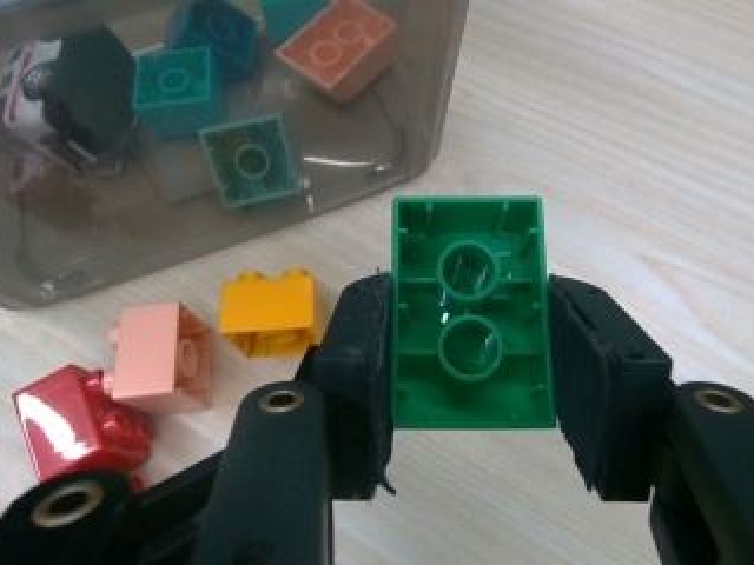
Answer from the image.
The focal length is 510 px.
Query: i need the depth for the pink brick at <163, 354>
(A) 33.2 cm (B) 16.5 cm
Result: (B)
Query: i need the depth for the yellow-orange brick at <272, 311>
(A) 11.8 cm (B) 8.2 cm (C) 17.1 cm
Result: (C)
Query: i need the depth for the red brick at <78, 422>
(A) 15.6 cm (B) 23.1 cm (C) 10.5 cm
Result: (A)
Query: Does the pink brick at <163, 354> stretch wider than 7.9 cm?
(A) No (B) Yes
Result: (A)
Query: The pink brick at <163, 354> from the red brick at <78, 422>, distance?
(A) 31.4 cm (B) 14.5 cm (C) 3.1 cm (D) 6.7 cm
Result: (C)
